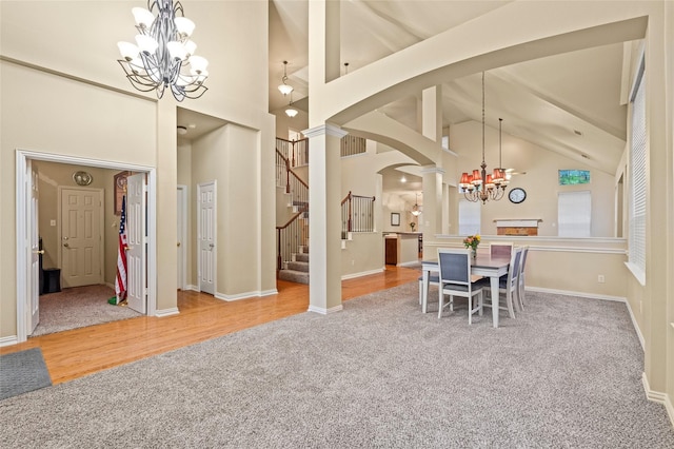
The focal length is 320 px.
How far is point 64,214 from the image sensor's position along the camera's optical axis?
6398 millimetres

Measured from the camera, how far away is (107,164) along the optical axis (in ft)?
13.0

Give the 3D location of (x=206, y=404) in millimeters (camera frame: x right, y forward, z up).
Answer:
(-889, 2162, -1227)

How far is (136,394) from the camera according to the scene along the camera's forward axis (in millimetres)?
2293

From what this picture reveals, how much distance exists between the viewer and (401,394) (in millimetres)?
2258

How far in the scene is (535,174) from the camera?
982 cm

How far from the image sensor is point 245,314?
4.41 m

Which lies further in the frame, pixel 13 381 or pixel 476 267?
pixel 476 267

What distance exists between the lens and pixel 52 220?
6.24 metres

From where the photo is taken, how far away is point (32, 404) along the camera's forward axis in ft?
7.16

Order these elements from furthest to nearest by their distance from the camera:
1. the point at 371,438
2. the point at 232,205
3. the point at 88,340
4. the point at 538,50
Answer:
the point at 232,205 > the point at 88,340 > the point at 538,50 > the point at 371,438

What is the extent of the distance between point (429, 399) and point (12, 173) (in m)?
4.51

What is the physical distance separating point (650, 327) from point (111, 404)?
12.3ft

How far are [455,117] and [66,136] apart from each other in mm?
10401

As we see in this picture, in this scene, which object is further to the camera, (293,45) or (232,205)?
(293,45)

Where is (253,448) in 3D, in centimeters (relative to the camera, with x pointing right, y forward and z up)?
(-46, 173, -122)

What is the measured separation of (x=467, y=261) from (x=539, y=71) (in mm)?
2740

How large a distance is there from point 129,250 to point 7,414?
9.85 ft

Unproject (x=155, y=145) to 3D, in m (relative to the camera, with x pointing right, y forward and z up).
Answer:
(-2.48, 4.32, 1.07)

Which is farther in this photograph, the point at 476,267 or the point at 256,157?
the point at 256,157

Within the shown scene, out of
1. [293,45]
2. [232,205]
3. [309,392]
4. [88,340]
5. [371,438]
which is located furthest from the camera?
[293,45]

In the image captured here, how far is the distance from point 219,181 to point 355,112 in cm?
265

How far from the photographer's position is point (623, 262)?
491cm
